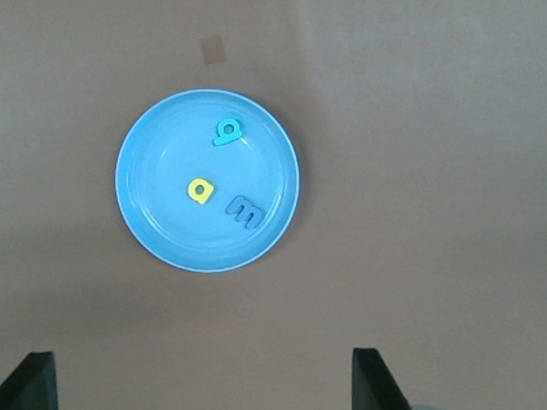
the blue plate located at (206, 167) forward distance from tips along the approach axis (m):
0.394
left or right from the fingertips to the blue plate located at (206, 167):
left
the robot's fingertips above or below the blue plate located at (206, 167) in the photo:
below
